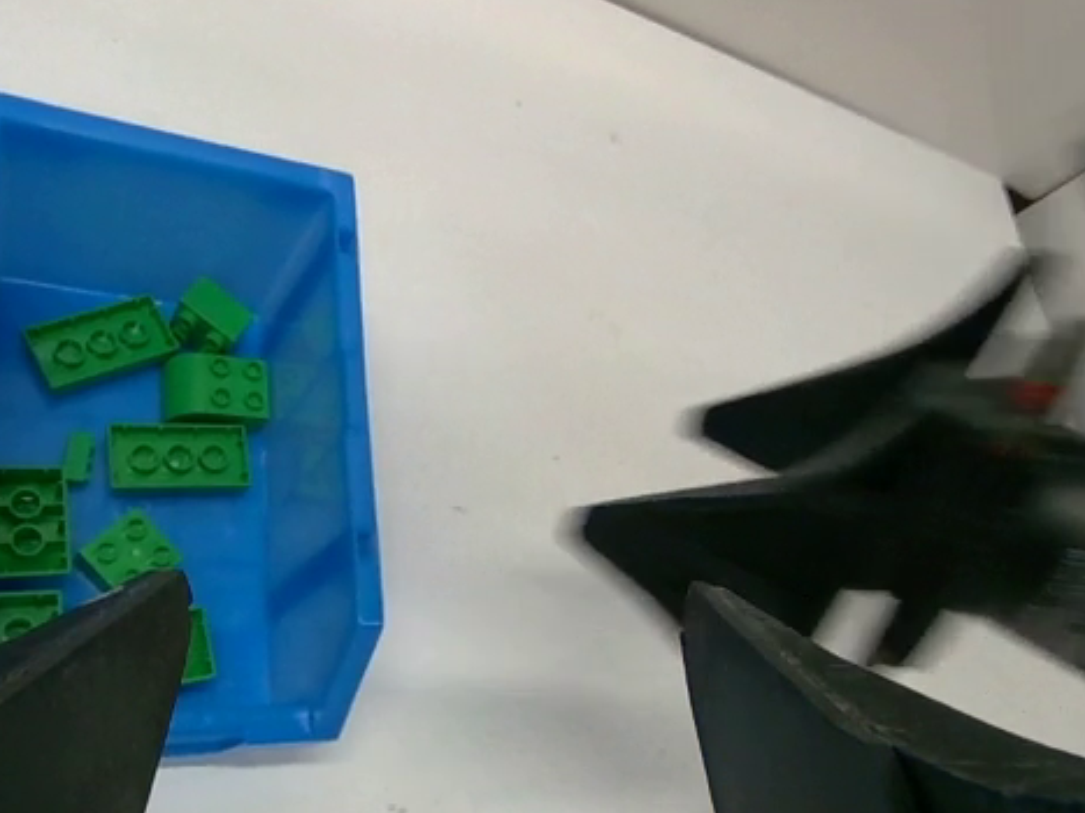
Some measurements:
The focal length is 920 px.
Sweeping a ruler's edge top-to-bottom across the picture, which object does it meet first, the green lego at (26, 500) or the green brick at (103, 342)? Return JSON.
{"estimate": "the green brick"}
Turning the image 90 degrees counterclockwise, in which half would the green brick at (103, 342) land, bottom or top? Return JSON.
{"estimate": "bottom"}
